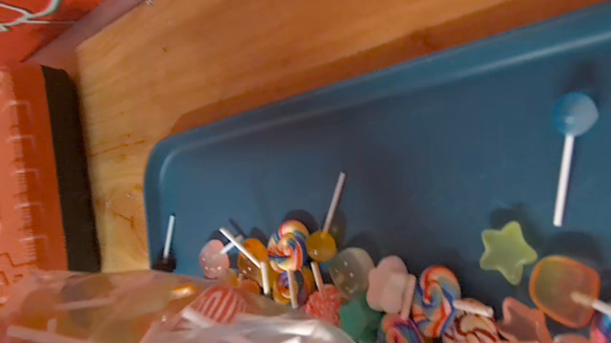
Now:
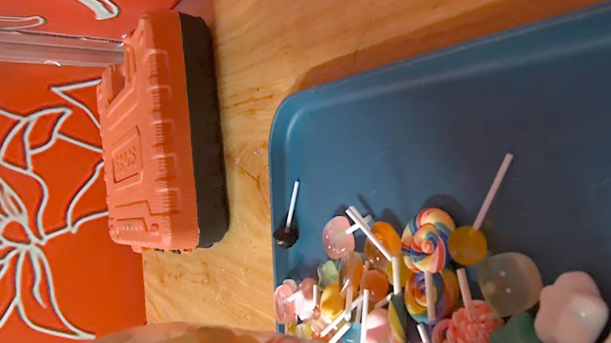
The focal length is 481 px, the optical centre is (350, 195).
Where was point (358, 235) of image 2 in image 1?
[231, 253]
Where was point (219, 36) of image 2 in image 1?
[84, 87]
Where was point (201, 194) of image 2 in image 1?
[70, 238]
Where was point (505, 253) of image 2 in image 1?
[346, 249]
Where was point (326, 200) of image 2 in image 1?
[201, 229]
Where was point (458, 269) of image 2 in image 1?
[313, 264]
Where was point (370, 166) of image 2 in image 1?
[238, 194]
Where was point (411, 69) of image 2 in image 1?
[266, 114]
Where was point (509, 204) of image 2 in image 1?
[345, 210]
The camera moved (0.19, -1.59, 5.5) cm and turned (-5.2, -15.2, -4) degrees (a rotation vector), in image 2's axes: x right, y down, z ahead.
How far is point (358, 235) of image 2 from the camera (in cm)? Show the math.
Match in image 1: (231, 253)
Lens distortion: small
Corrected for the turn = (231, 253) rotated by (5.2, 15.2, 4) degrees = (359, 204)
Shift in y = 204 - 235 = -31 px
Pixels from centre = 204 - 195 = 9 px
Depth = (focal length × move down - pixels from centre × move ahead) / shift = (481 × (-1.59) - 9 × 5.5) / (-31) = (-764.79 - 49.5) / (-31) = -814.29 / (-31) = 26.3 cm
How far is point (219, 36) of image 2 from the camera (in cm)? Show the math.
Match in image 1: (84, 87)
Lens distortion: small, but non-square pixels can throw off triangulation
Depth by eye ≈ 41.7 cm
